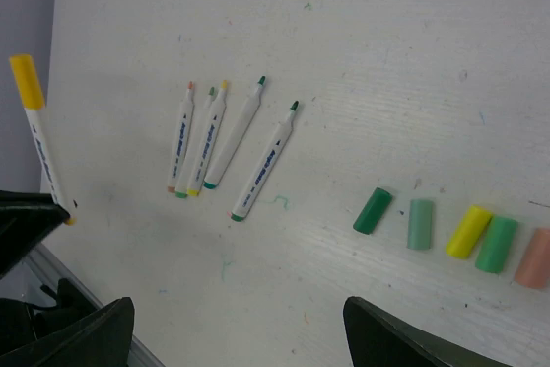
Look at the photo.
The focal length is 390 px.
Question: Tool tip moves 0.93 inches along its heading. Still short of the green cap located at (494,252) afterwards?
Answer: Yes

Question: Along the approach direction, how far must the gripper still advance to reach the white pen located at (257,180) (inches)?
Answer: The along-axis distance from the fingertips to the white pen located at (257,180) works out to 6.3 inches.

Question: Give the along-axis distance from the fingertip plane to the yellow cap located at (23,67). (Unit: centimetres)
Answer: Depth-wise, along the approach, the yellow cap located at (23,67) lies in front of the fingers by 13.9 centimetres.

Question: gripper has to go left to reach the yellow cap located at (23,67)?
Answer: Yes

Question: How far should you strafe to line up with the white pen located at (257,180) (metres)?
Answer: To be in line with the white pen located at (257,180), the fingertips should slide 0.014 metres to the right.

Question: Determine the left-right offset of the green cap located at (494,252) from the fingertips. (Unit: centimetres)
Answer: Seen from the wrist camera, the green cap located at (494,252) is offset from the fingertips by 13.6 centimetres to the right.

